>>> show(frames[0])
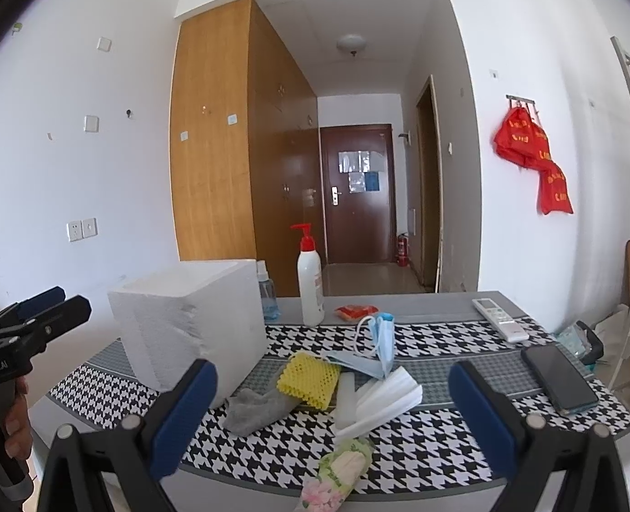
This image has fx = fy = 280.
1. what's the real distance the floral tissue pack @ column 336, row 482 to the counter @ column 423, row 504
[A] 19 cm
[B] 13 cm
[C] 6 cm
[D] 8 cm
D
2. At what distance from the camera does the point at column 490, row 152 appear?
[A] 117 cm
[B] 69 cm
A
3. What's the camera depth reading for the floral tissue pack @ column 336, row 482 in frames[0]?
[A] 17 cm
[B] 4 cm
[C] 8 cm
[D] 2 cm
A
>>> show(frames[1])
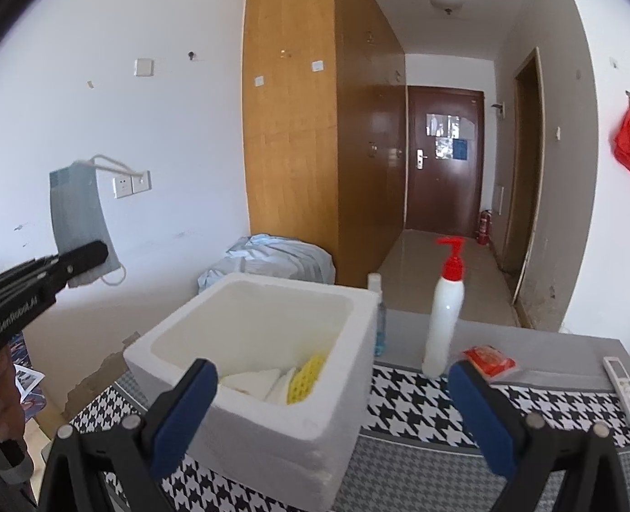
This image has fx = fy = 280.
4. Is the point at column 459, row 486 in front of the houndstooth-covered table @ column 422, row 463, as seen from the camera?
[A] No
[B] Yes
B
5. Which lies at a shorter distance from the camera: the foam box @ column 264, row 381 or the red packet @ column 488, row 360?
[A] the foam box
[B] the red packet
A
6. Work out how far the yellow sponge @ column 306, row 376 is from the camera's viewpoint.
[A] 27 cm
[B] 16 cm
A
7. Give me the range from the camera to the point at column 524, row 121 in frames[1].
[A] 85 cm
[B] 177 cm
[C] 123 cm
B
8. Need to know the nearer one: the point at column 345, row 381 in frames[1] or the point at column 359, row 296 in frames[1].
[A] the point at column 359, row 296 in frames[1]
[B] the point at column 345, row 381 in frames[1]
B
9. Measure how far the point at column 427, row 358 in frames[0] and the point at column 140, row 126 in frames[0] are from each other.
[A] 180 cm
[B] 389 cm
A
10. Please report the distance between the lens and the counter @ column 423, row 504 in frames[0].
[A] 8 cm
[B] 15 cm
B
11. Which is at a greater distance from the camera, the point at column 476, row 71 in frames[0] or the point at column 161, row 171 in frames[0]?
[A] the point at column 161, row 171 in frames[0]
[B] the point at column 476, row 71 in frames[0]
A
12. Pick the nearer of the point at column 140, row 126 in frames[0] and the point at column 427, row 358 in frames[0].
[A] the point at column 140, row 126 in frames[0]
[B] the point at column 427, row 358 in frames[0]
B
